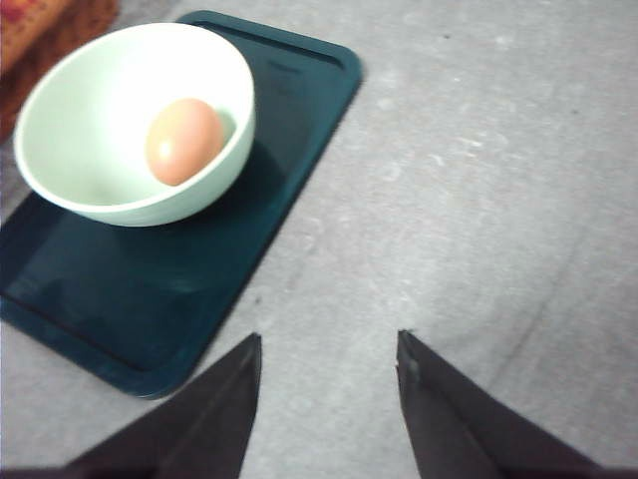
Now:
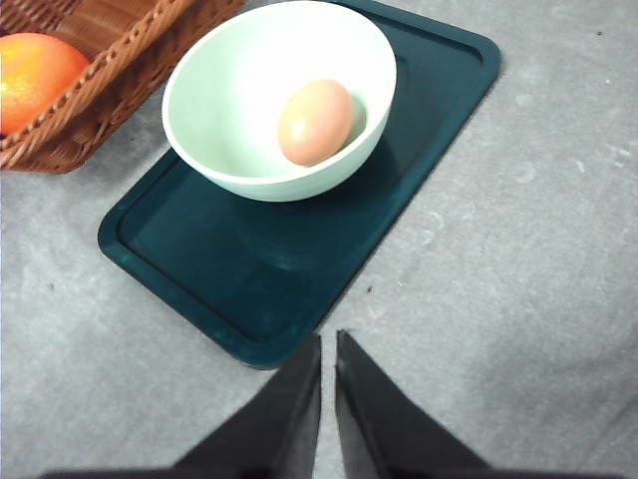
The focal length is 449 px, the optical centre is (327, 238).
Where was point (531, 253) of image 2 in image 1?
[403, 246]
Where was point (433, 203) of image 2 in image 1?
[311, 209]
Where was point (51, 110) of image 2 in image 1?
out of view
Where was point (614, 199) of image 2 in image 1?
[469, 186]
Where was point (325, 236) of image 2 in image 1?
[209, 254]
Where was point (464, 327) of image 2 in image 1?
[348, 324]
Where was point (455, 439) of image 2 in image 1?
on the gripper
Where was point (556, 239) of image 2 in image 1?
[423, 229]
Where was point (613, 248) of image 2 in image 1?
[472, 232]
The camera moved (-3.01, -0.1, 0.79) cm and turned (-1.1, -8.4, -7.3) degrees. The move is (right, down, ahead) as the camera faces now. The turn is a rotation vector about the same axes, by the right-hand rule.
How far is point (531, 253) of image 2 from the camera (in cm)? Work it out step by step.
In image 1: (403, 246)
Lens distortion: small
Without the rotation = (403, 246) rotated by (1.1, 8.4, 7.3) degrees = (472, 252)
Shift in x = 472 - 531 = -59 px
Pixels from centre = 472 - 327 = 145 px
Depth = (focal length * move right - pixels from centre * move ahead) / shift = (449 * (-3.01) - 145 * 0.79) / (-59) = (-1351.49 - 114.55) / (-59) = -1466.04 / (-59) = 24.8 cm
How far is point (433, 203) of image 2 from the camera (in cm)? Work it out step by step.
In image 1: (311, 209)
Lens distortion: small
Without the rotation = (311, 209) rotated by (1.1, 8.4, 7.3) degrees = (381, 203)
Shift in x = 381 - 433 = -52 px
Pixels from centre = 381 - 327 = 54 px
Depth = (focal length * move right - pixels from centre * move ahead) / shift = (449 * (-3.01) - 54 * 0.79) / (-52) = (-1351.49 - 42.66) / (-52) = -1394.15 / (-52) = 26.8 cm
